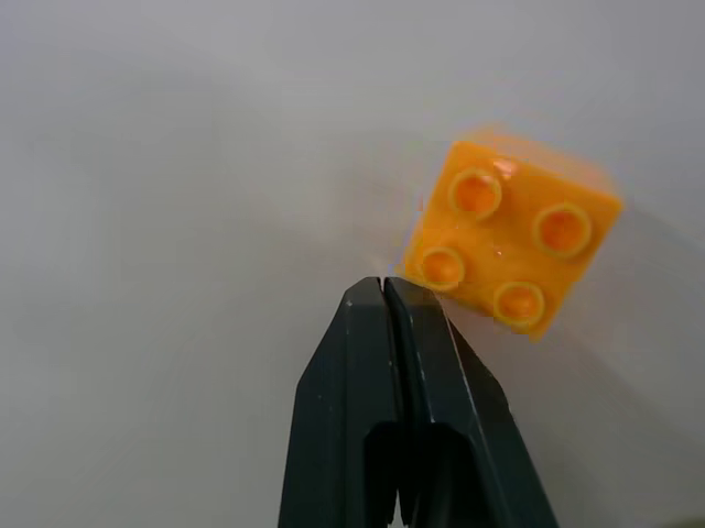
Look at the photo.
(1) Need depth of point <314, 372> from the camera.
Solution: 6.7cm or so.
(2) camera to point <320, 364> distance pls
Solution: 6.8cm.
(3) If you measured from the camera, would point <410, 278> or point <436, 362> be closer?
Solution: Point <436, 362>.
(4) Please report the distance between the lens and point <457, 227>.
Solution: The depth is 9.1cm.
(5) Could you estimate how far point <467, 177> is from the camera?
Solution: Looks like 8.8cm.
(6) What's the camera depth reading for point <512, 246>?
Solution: Its depth is about 8.8cm.
